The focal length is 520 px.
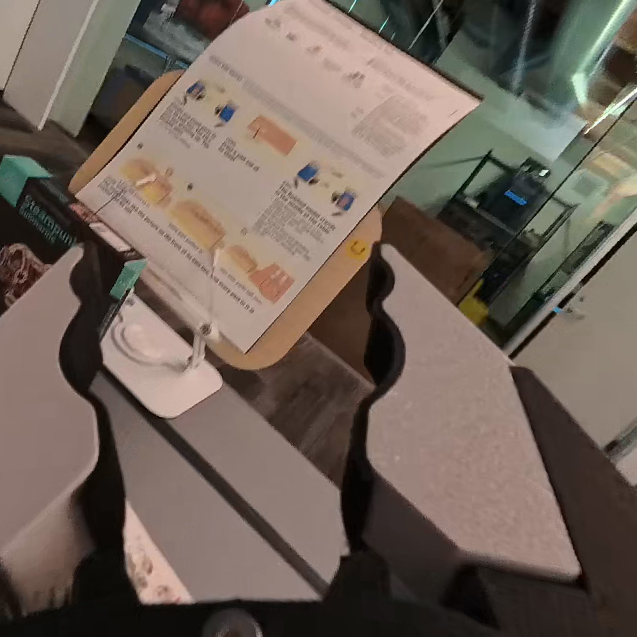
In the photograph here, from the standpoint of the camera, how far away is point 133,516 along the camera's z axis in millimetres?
468

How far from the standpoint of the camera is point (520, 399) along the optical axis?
0.295ft

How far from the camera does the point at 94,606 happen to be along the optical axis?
53mm

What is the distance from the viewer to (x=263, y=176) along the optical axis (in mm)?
565

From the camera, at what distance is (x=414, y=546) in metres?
0.071

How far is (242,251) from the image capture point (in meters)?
0.560

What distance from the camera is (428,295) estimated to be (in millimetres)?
113

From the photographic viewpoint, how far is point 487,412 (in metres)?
0.087

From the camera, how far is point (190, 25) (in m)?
3.714
